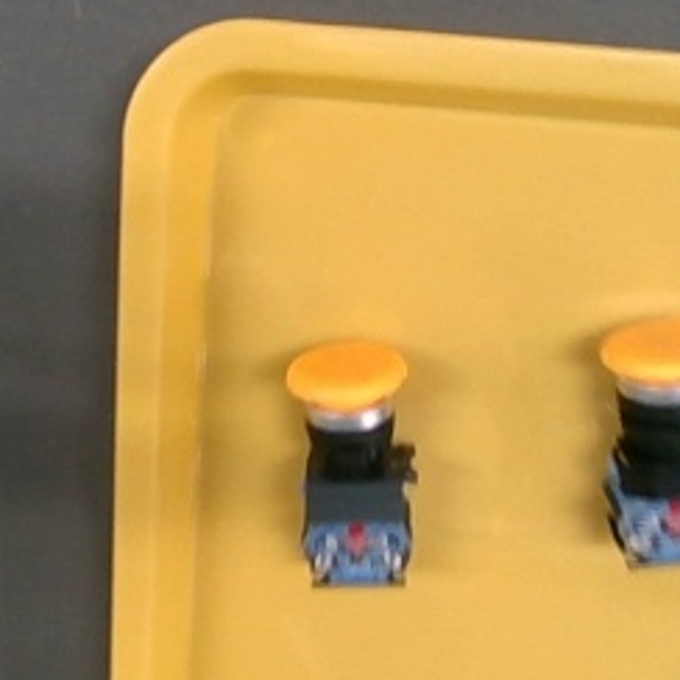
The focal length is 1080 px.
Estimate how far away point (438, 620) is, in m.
0.40
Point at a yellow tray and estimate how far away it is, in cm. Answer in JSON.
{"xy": [477, 204], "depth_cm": 34.7}
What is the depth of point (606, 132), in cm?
33.4
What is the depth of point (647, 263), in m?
0.35
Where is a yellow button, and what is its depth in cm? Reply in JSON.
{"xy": [346, 377], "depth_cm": 34.1}
